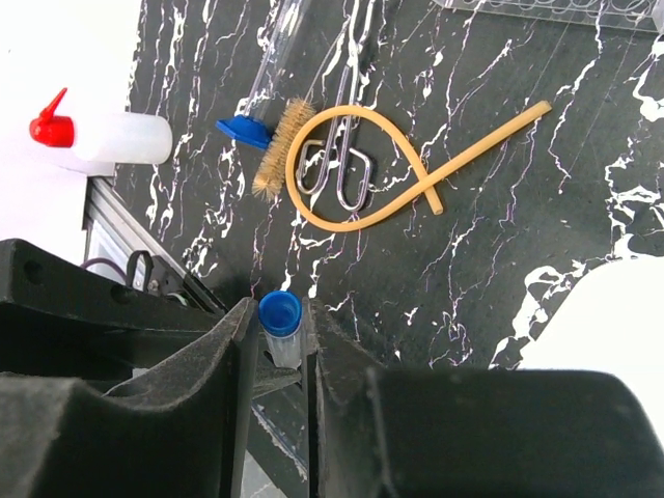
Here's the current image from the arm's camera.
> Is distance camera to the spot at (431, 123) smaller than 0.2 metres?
No
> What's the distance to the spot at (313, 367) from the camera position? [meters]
Roughly 0.088 metres.
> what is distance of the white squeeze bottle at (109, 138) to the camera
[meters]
Looks like 0.484 metres.
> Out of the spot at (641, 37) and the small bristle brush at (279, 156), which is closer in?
That would be the spot at (641, 37).
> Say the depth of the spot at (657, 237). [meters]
About 0.247 metres.
